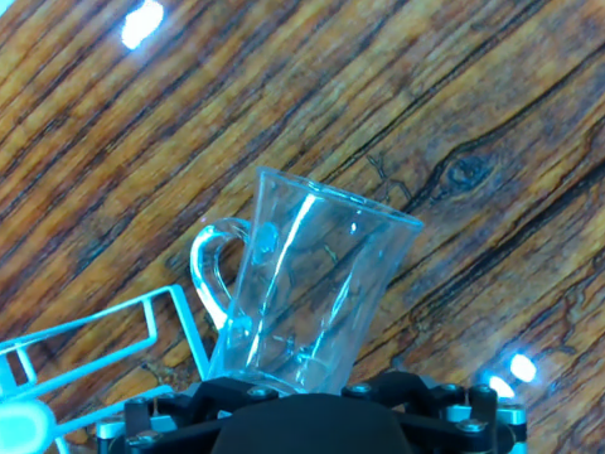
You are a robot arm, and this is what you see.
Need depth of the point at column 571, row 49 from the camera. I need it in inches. 12.6
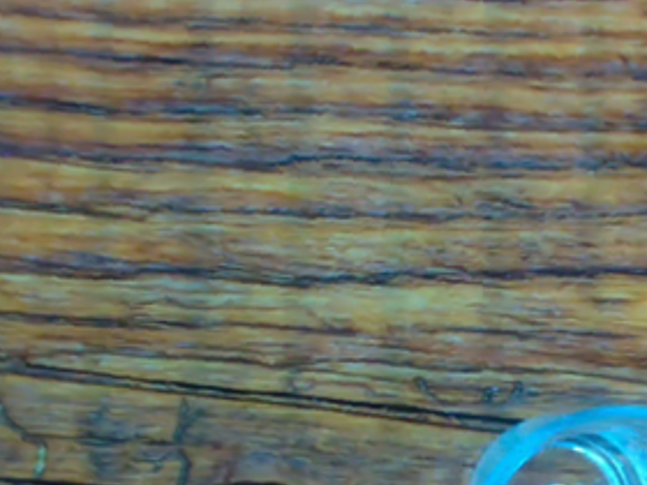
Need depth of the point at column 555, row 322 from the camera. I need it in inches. 16.2
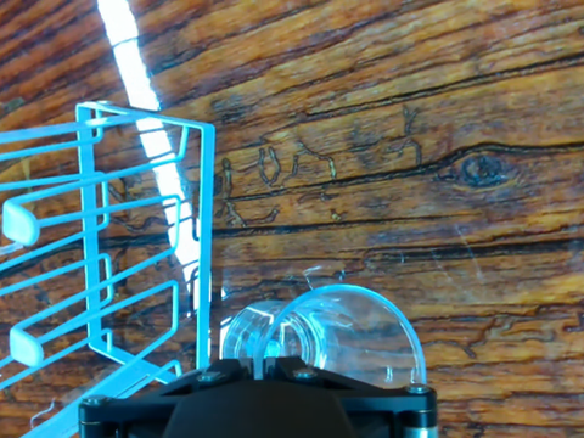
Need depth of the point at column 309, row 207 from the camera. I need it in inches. 14.9
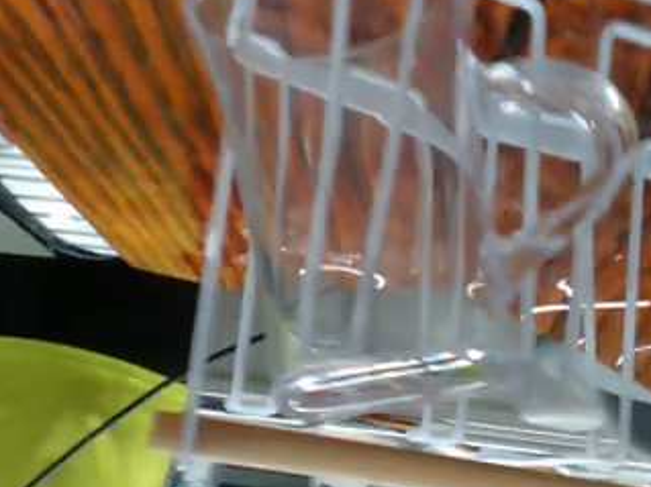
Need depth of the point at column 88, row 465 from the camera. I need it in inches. 48.9
